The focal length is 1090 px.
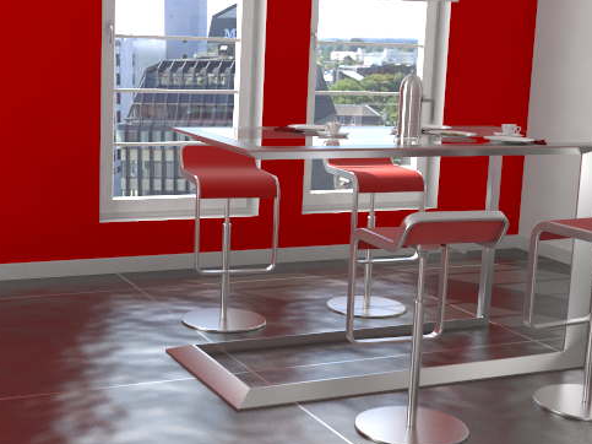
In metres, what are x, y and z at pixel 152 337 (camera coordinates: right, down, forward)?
(-0.67, 0.54, 5.03)

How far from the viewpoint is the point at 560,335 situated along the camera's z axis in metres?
5.40

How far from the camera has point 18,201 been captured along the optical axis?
5.95 metres

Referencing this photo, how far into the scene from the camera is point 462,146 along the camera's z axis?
14.4ft

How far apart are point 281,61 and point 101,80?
1118 millimetres

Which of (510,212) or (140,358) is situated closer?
(140,358)

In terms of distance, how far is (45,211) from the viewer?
237 inches

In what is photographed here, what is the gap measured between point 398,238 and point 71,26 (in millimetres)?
2956

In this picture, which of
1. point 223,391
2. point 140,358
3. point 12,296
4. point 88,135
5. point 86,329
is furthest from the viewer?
point 88,135

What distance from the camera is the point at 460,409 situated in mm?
4281

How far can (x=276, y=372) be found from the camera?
4.62 metres

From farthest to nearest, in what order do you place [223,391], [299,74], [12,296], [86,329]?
[299,74] > [12,296] > [86,329] > [223,391]

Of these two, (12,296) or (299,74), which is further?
(299,74)

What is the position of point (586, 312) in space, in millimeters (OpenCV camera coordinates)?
(1286, 400, 4856)

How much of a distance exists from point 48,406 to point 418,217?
5.21 ft

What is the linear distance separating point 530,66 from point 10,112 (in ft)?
11.5

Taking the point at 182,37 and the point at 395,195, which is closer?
the point at 182,37

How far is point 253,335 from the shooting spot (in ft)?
16.9

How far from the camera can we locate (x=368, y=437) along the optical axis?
3.92 m

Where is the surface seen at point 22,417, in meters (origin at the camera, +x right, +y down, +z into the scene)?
(-1.00, 0.72, 3.96)

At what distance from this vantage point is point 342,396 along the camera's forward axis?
4339 mm

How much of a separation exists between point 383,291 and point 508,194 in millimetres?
1736

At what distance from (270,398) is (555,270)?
320 centimetres
